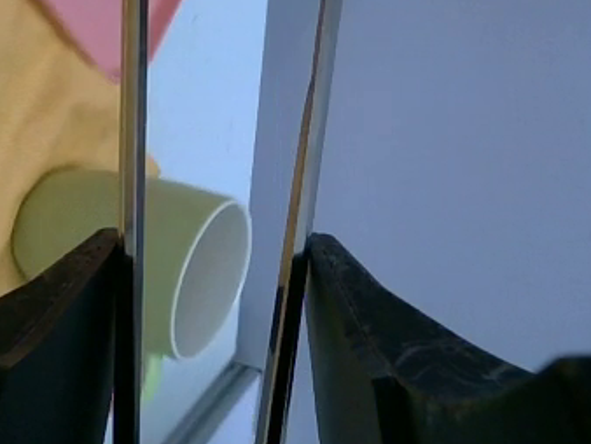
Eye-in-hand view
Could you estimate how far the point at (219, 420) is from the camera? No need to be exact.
0.72 metres
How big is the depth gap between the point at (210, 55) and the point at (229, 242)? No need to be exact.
0.13 metres
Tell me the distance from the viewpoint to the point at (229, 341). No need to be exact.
0.70 metres
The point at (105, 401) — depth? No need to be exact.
0.13 metres
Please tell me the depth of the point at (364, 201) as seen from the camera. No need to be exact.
0.67 metres
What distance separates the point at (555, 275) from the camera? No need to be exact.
0.64 metres
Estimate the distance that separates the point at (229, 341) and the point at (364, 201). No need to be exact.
0.19 metres
